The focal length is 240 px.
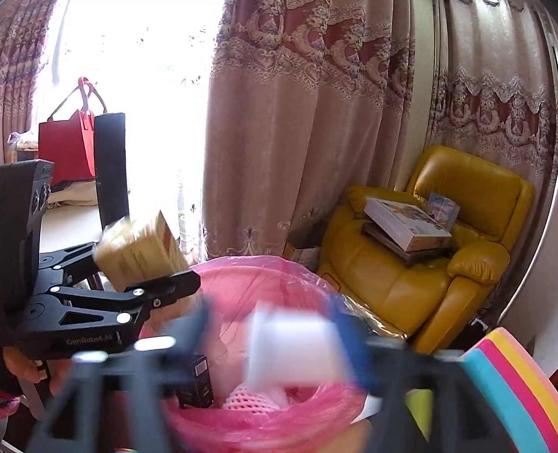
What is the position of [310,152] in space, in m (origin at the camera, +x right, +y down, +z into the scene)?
(0.152, -0.360, 1.112)

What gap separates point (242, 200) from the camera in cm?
100.4

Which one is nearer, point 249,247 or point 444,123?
point 249,247

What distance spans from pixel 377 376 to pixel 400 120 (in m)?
1.495

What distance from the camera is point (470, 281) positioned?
2.066 ft

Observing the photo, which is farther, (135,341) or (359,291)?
(359,291)

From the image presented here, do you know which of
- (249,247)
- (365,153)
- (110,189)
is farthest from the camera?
(365,153)

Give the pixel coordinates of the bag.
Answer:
(264, 421)

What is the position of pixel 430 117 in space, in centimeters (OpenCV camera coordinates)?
(111.6, -81.4, 136.1)

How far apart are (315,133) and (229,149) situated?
440 millimetres

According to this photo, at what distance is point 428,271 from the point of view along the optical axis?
790 mm

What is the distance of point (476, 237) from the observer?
92.9 centimetres

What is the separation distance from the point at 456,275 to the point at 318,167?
0.823 m

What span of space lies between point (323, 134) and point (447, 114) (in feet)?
3.653

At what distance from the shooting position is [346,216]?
3.830ft

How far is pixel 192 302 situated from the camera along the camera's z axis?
15.8cm

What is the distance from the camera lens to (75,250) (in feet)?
0.502

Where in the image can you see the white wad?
[291,355]

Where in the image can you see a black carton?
(196, 382)

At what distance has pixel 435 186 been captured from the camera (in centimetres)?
123.3
